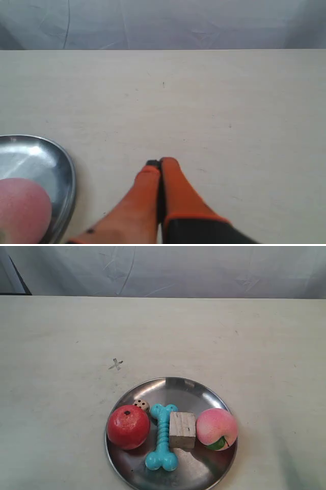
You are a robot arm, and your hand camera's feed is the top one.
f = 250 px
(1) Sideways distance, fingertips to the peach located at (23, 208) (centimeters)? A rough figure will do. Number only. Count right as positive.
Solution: -13
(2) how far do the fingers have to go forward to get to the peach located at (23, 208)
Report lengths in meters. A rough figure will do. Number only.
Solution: 0.10
